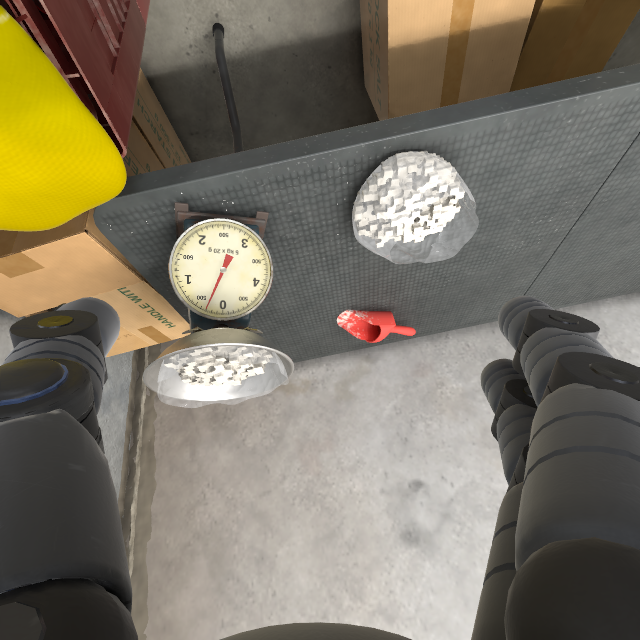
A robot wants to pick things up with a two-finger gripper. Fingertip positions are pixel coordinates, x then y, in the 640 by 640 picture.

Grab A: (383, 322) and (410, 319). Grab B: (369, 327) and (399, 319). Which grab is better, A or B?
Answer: B

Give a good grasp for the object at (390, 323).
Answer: [[368, 324], [395, 321]]

